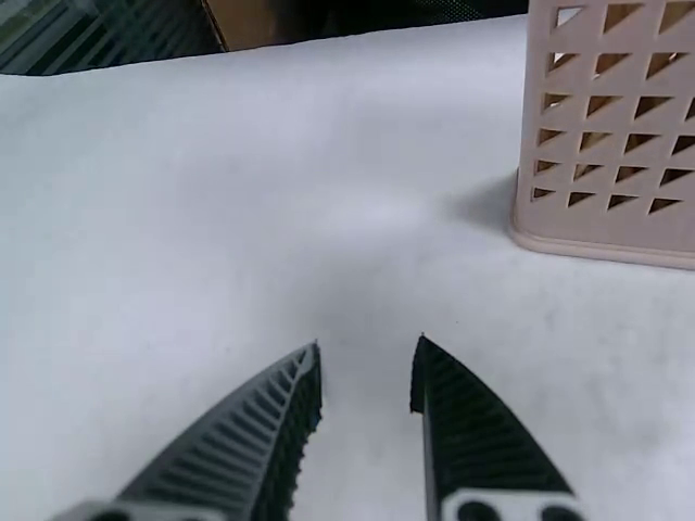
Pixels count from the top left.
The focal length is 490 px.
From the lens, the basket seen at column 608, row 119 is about 15.6 centimeters away.
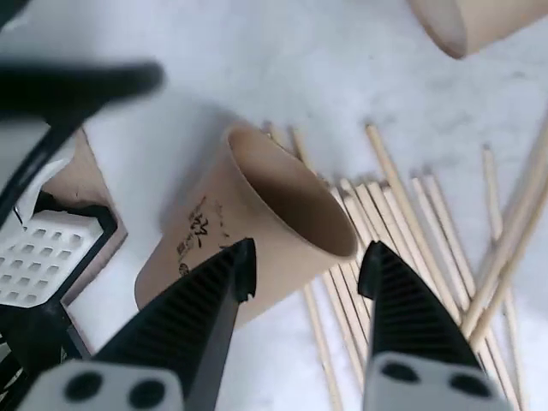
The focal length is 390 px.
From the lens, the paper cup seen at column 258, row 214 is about 14.7 centimeters away.
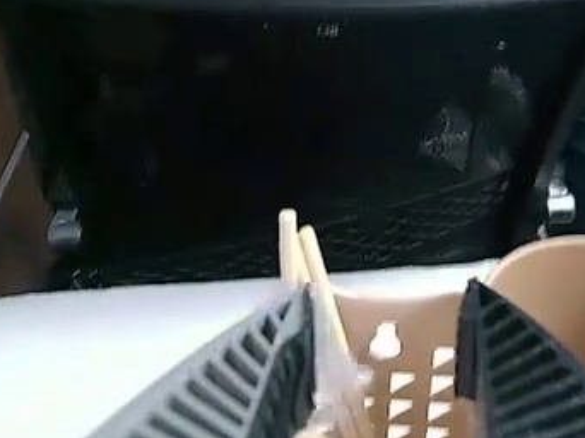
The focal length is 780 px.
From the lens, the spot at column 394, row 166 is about 63.5 centimeters away.
